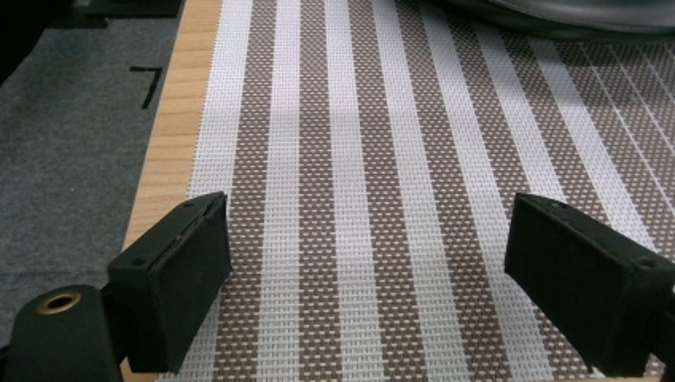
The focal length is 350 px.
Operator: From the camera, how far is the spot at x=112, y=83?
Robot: 0.98 metres.
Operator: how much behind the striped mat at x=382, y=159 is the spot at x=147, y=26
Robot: 0.98 metres.
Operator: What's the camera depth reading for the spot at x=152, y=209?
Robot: 0.11 metres.
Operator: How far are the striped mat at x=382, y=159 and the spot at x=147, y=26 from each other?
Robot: 1.28 metres.
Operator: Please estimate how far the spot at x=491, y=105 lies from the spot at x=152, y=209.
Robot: 0.13 metres.
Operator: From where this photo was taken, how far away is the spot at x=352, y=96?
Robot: 0.14 metres.
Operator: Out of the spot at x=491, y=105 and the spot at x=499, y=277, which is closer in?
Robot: The spot at x=499, y=277.
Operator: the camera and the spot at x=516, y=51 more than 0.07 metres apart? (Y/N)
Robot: Y.
